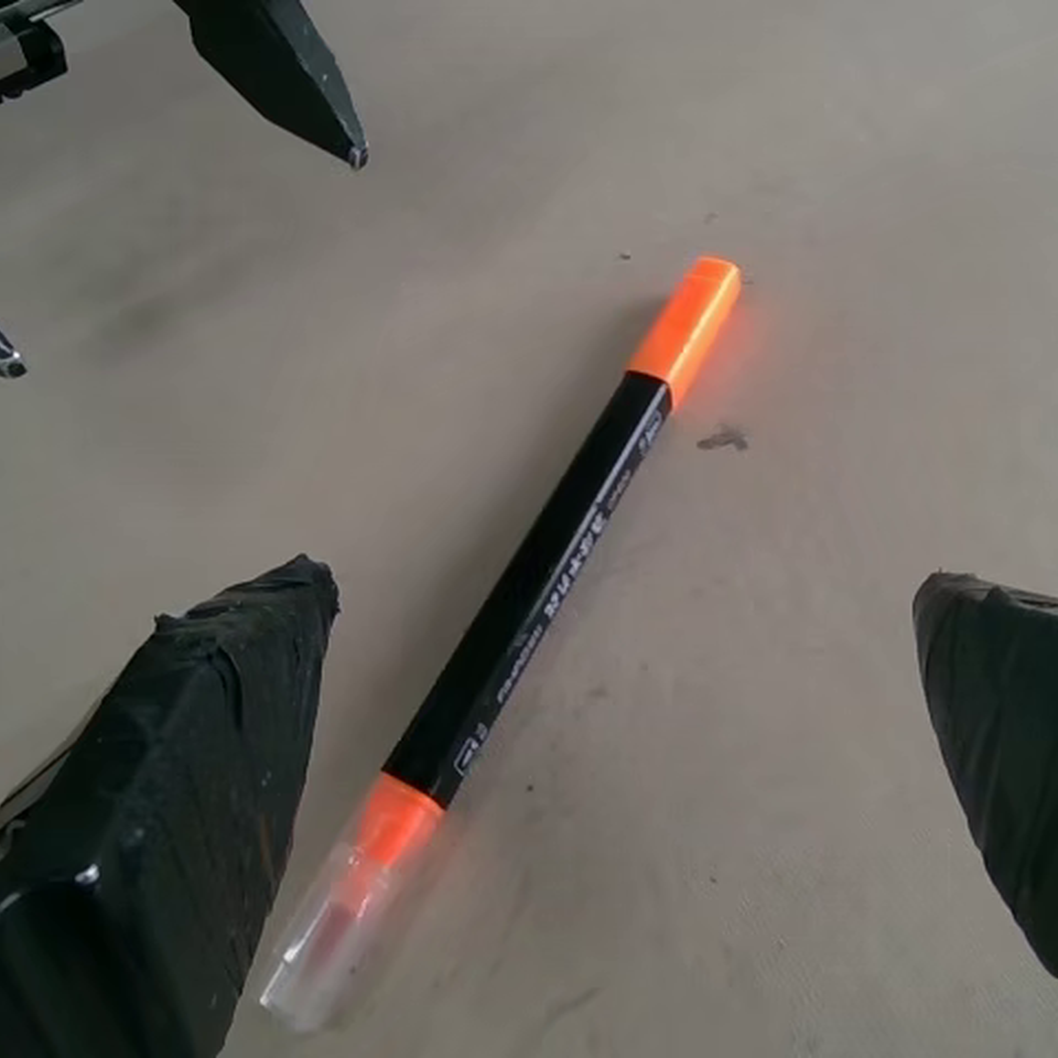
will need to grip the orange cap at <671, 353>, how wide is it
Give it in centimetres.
1.1 centimetres
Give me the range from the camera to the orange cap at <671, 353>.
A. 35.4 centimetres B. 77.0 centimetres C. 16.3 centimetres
C
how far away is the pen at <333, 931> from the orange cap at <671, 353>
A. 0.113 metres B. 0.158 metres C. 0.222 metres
A
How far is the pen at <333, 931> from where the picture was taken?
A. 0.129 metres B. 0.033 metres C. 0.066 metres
A
